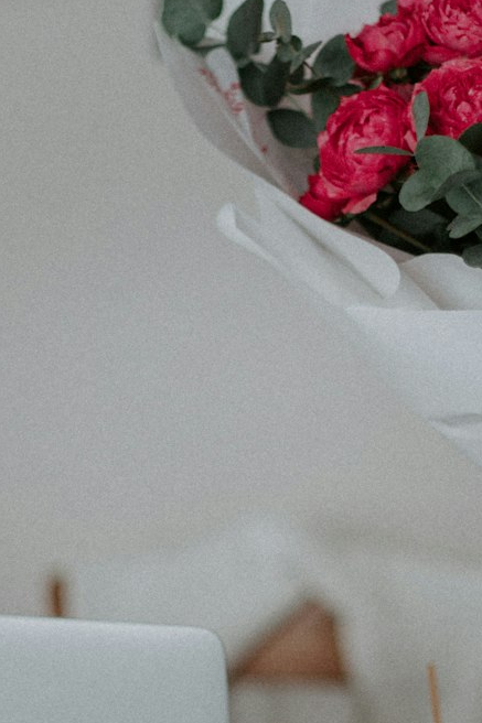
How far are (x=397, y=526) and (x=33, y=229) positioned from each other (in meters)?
0.69

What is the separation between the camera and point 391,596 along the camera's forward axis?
6.99 ft

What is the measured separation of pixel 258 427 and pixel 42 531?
0.37 m

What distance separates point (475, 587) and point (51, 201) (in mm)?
856

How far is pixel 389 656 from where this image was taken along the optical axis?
2068 mm

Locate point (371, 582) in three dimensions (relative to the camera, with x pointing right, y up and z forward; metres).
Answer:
(0.17, -0.28, 2.15)

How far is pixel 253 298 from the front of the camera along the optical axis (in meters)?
2.42

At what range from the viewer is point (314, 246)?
2.79 ft

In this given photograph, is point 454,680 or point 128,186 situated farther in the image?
point 128,186

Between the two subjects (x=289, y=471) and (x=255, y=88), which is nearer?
(x=255, y=88)

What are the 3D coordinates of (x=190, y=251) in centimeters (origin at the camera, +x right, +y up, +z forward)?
(-7, 16, 243)

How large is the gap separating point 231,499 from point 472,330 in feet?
5.46

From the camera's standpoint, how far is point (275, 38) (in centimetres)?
97

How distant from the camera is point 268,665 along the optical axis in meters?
2.05

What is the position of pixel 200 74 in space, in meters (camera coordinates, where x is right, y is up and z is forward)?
(-0.02, 0.16, 0.96)

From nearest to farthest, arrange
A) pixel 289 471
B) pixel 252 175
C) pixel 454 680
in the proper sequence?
pixel 252 175
pixel 454 680
pixel 289 471

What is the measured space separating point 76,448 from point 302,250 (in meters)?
1.68

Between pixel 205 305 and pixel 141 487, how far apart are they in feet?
0.94

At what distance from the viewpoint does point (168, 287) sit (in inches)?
96.2

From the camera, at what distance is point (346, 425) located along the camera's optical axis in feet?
7.89

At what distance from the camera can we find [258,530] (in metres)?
2.14

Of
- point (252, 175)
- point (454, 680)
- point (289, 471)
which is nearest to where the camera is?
point (252, 175)

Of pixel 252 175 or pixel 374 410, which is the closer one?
pixel 252 175
